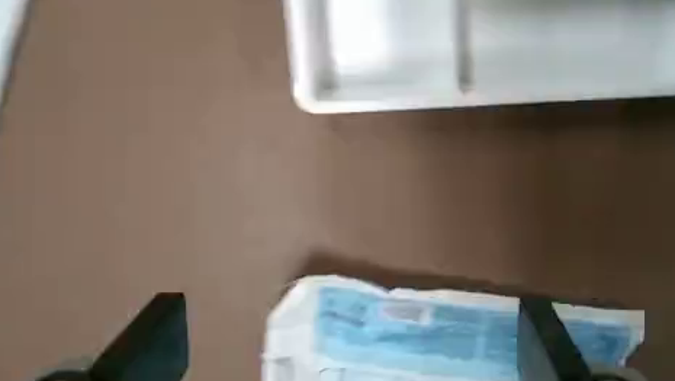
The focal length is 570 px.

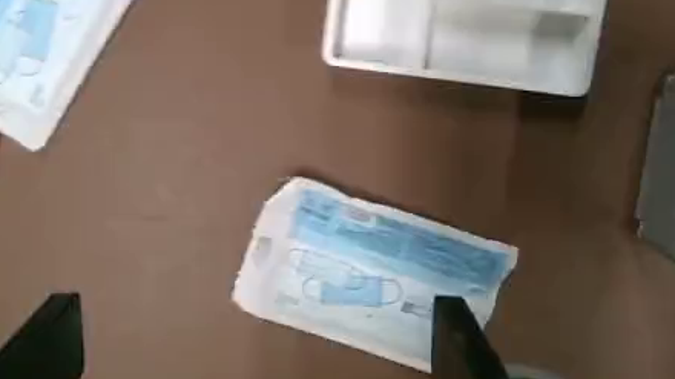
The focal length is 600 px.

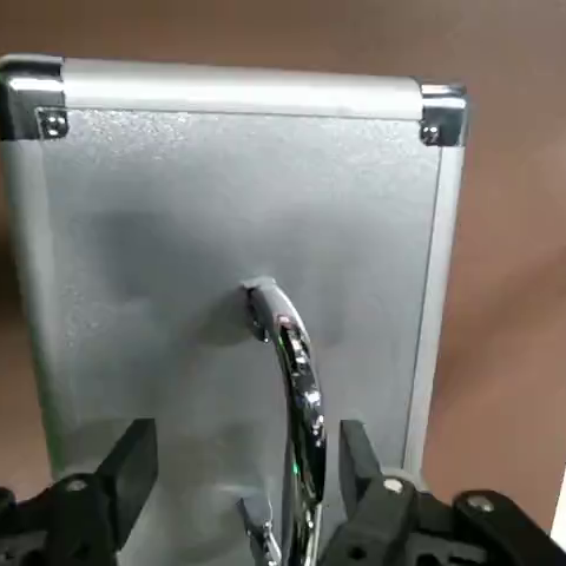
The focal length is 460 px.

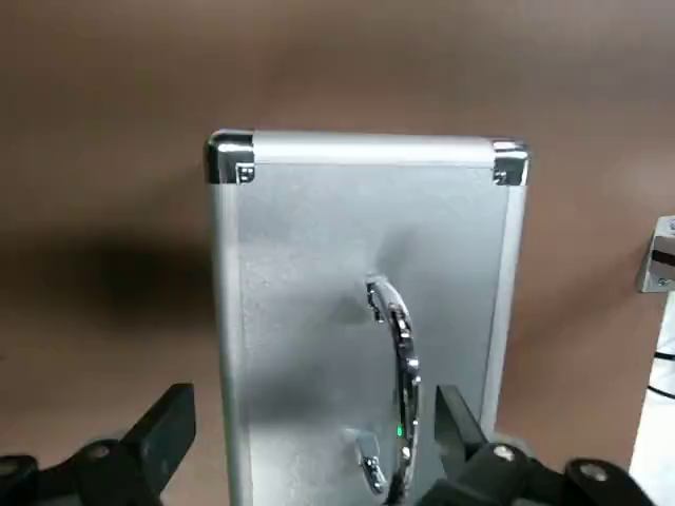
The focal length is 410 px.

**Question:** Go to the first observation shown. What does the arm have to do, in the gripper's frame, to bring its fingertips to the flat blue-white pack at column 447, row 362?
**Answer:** 4.5 centimeters right, then 13.3 centimeters down, then 19.6 centimeters forward

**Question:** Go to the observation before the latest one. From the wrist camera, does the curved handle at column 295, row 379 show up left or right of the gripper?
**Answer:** right

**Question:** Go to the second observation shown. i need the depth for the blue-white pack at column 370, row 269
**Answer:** approx. 56.0 centimeters

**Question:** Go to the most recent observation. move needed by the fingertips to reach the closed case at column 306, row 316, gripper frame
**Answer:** 0.9 centimeters left, then 1.6 centimeters up, then 5.0 centimeters forward

